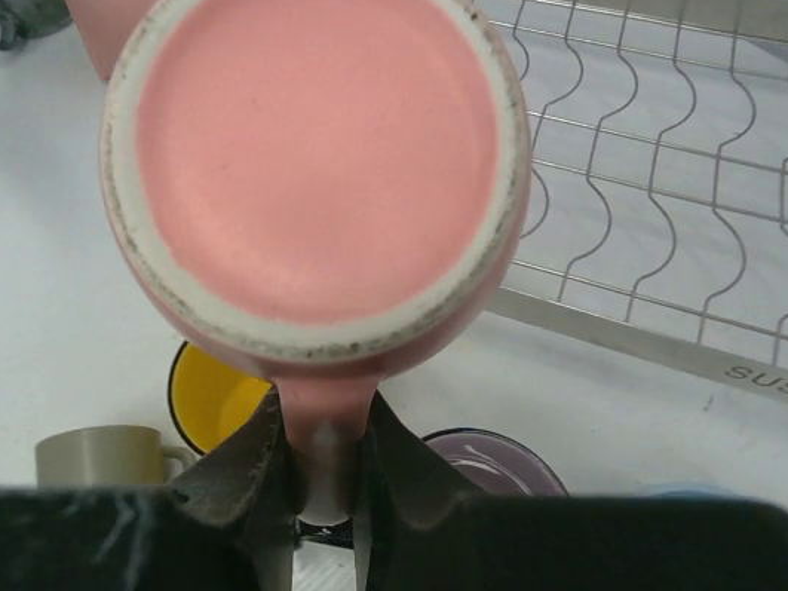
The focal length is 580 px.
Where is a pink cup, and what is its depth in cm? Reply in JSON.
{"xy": [318, 155], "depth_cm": 7.9}
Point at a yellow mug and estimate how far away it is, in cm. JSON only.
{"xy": [212, 398], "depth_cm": 33.4}
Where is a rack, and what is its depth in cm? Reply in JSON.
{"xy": [661, 254], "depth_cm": 34.0}
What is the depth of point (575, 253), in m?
0.342
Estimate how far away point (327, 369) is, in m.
0.081
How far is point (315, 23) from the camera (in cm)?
8.0
